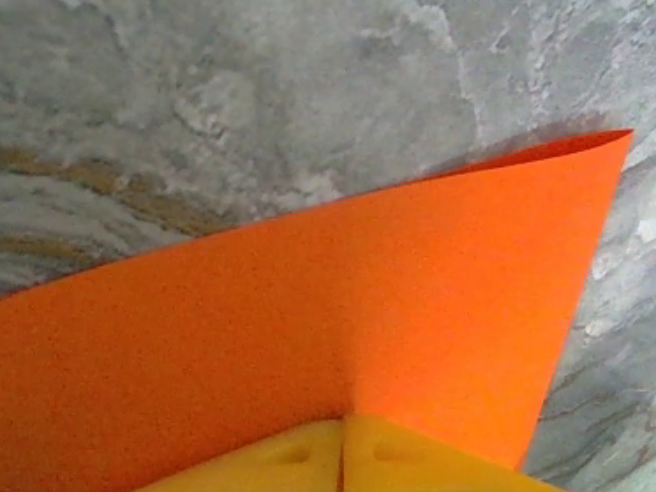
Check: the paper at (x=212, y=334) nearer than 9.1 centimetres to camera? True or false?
True.
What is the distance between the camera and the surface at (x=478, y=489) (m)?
It's roughly 0.072 metres from the lens.
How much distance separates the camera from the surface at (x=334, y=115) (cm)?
Estimated at 6.6 centimetres.
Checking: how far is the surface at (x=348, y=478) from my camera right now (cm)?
Somewhere near 7.4 centimetres.
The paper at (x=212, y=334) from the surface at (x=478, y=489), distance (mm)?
About 31 millimetres, straight-line.
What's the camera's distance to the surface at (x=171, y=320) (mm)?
65 millimetres or so.
